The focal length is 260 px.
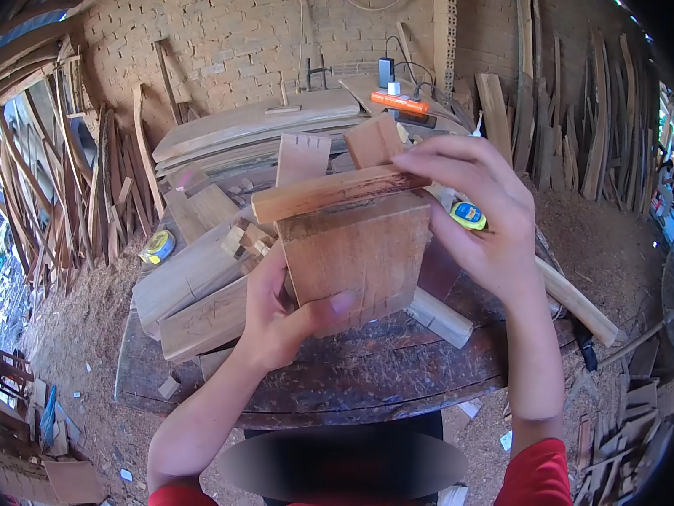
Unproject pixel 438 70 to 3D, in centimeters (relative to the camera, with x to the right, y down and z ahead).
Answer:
(82.9, -143.4, 156.7)

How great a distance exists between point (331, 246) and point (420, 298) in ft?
0.680

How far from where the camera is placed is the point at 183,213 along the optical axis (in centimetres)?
44.3

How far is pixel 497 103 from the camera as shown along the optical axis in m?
1.730

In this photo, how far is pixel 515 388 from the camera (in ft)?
0.756

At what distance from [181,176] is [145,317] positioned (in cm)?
37.9

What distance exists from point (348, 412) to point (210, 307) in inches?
8.38

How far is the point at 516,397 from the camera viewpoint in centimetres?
23.1

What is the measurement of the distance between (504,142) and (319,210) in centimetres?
236.4

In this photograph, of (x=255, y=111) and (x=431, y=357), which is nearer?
(x=431, y=357)

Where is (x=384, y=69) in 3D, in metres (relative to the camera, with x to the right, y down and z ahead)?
(0.192, -0.699, 0.799)

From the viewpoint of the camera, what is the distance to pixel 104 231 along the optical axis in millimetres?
1435

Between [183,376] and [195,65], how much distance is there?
6.833ft

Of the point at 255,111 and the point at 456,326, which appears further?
the point at 255,111

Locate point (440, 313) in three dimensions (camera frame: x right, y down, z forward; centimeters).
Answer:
(13.3, 7.7, 30.8)

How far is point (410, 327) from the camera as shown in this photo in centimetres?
32.7

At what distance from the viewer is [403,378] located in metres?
0.285

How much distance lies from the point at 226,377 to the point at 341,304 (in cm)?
13.5

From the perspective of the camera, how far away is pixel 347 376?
0.958 ft

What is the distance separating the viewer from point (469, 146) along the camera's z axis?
0.141 m
